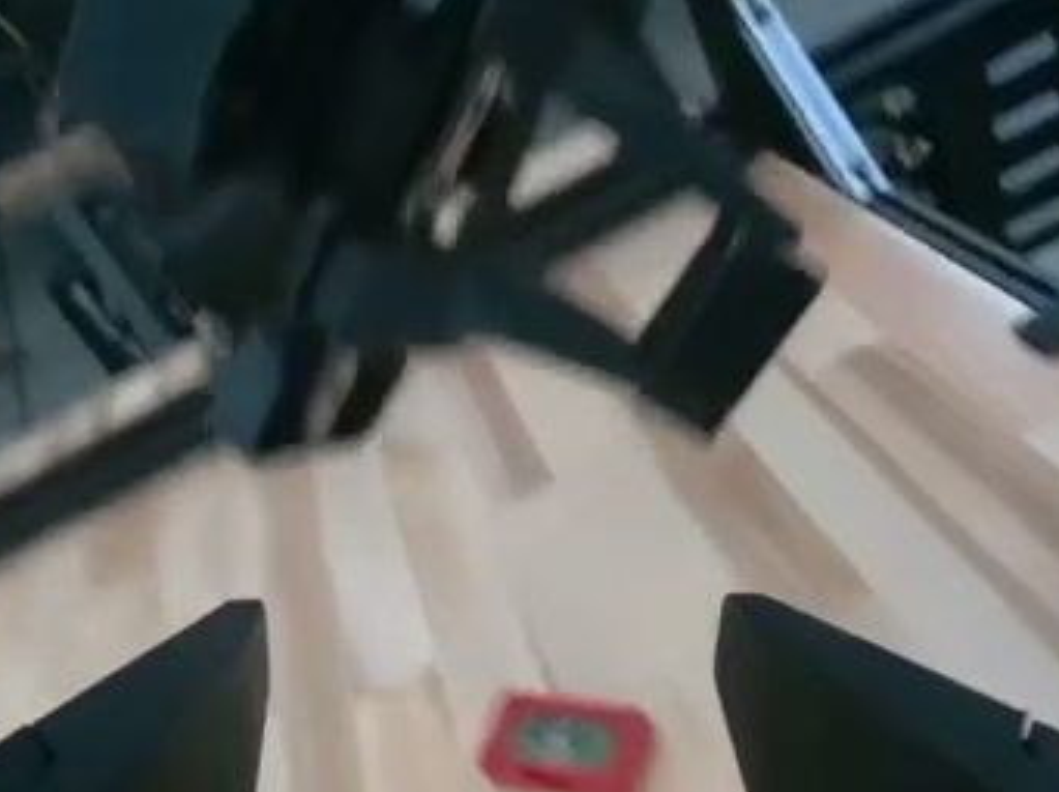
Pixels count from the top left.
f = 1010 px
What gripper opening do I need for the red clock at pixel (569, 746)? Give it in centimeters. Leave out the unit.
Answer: 3.7
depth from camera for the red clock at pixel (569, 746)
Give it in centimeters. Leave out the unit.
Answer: 39.1
